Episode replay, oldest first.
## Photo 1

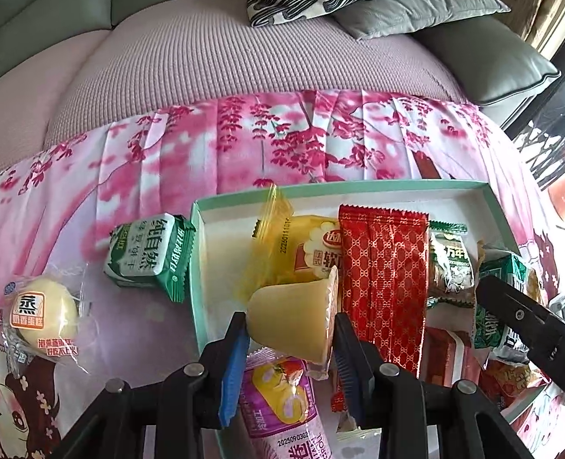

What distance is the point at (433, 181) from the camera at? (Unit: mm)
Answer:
210 millimeters
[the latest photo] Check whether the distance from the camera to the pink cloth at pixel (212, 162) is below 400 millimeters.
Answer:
yep
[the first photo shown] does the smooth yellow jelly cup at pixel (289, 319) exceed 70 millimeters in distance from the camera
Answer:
yep
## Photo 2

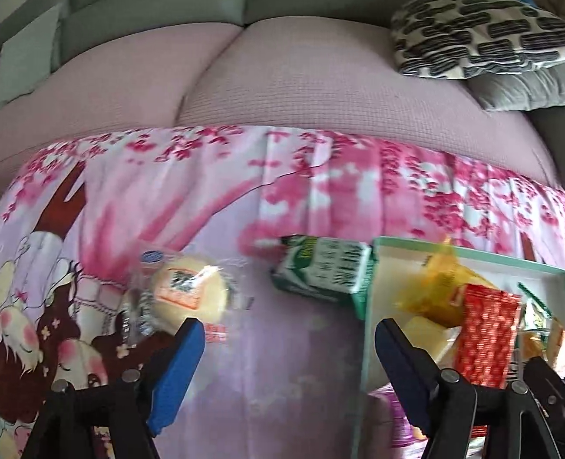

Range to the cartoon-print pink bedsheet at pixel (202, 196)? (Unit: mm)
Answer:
253 millimeters
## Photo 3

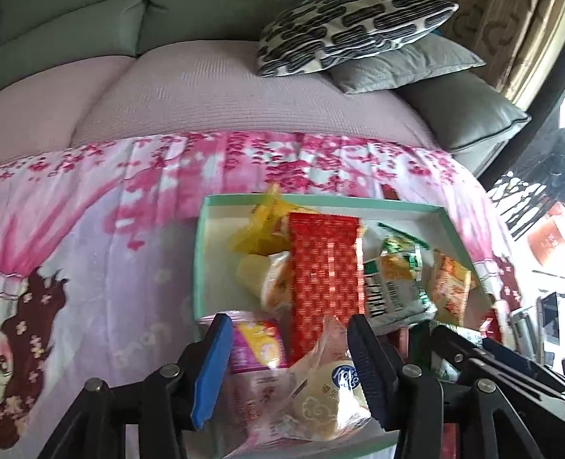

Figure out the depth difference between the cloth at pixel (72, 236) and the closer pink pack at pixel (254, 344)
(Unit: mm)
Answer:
56 millimeters
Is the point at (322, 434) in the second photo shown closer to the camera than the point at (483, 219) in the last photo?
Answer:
yep
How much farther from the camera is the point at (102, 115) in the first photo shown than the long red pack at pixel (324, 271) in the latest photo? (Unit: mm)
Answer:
69 millimeters
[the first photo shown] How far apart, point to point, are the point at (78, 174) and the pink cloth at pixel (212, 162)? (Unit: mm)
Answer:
146 millimeters
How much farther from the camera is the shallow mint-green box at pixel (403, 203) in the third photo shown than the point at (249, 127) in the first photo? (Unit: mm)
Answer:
39 millimeters
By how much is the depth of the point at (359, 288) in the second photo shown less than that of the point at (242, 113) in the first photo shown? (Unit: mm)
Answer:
96 millimeters
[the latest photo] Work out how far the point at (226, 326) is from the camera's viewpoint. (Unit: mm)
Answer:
103 millimeters
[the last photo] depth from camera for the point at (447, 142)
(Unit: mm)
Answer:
494 millimeters
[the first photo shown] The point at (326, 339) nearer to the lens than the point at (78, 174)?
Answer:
yep
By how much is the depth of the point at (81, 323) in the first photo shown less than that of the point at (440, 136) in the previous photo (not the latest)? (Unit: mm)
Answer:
164 millimeters
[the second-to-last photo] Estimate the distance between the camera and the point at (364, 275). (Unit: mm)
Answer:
170 millimeters
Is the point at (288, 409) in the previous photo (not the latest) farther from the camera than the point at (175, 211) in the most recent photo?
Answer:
nope
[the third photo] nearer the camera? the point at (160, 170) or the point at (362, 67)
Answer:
the point at (160, 170)
